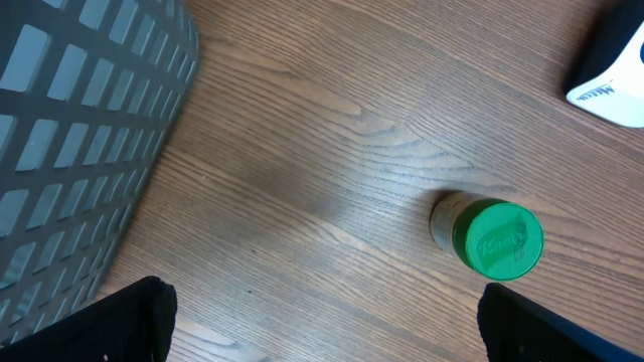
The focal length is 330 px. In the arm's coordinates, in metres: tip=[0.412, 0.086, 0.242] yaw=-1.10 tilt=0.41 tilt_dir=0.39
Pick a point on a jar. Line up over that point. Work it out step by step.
Jar: at (486, 229)
Where the gripper would land: (313, 202)
Gap right in the image ≈ 0.139 m
Gap up in the image ≈ -0.011 m
Image right, in the arm's axes = (cos(yaw), sin(yaw)) = (cos(-1.10), sin(-1.10)) = (0.454, -0.891)
Image up, in the arm's axes = (-sin(yaw), cos(yaw)) = (0.891, 0.454)
Move = gap right * image right + gap up * image up = 0.139 * (0.454, -0.891) + (-0.011) * (0.891, 0.454) = (0.053, -0.129) m
Goal = tip + move = (0.412, 0.086) + (0.053, -0.129) = (0.465, -0.043) m
Length of the move = sqrt(0.053^2 + (-0.129)^2) = 0.139 m
Lined up to begin with (within 0.02 m)? 0.139 >= 0.02, so no
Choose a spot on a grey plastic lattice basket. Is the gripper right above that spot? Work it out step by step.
Grey plastic lattice basket: at (99, 55)
Where the gripper would land: (313, 202)
Gap right in the image ≈ -0.112 m
Gap up in the image ≈ 0.094 m
Image right, in the arm's axes = (cos(yaw), sin(yaw)) = (cos(-1.10), sin(-1.10)) = (0.454, -0.891)
Image up, in the arm's axes = (-sin(yaw), cos(yaw)) = (0.891, 0.454)
Move = gap right * image right + gap up * image up = -0.112 * (0.454, -0.891) + 0.094 * (0.891, 0.454) = (0.033, 0.142) m
Goal = tip + move = (0.412, 0.086) + (0.033, 0.142) = (0.445, 0.228) m
Length of the move = sqrt(0.033^2 + 0.142^2) = 0.146 m
Lined up (within 0.02 m)? 0.146 >= 0.02, so no
